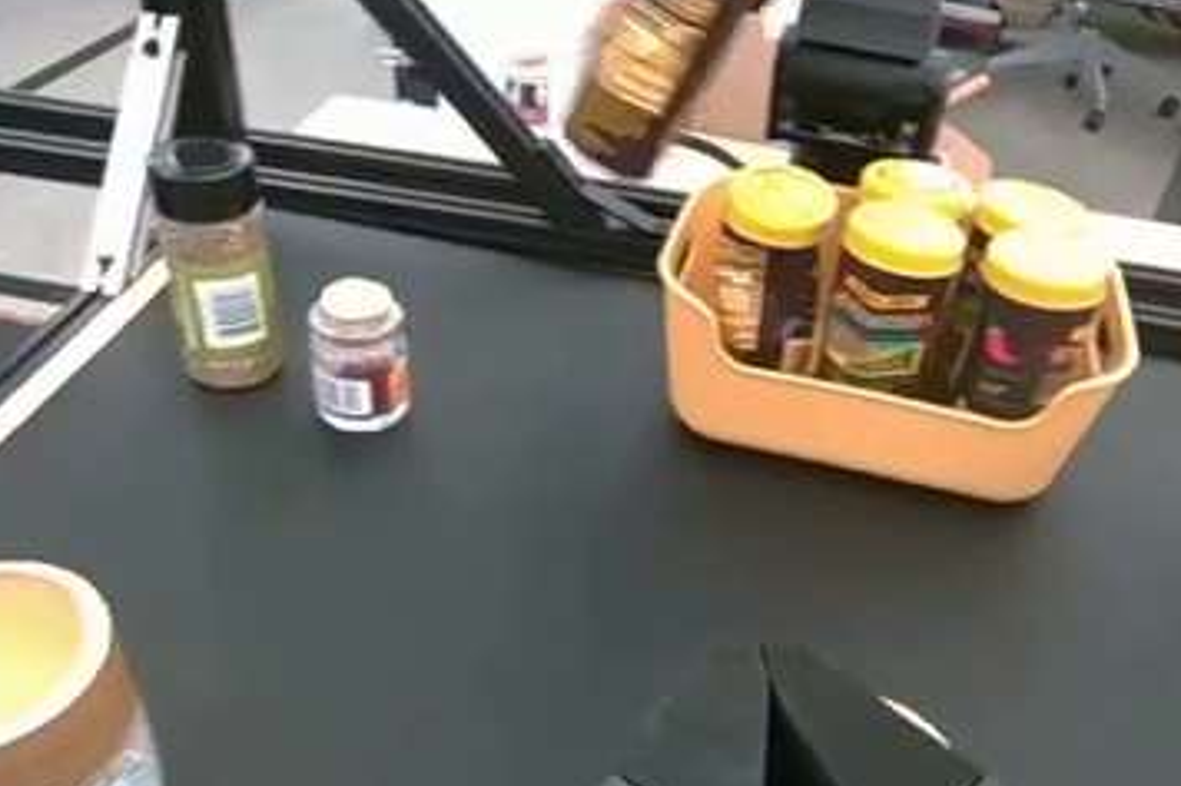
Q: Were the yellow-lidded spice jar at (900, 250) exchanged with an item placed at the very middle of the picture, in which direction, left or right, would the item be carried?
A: right
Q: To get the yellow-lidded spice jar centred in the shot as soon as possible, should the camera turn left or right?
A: right
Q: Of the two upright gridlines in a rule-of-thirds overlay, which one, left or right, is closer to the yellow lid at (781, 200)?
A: right
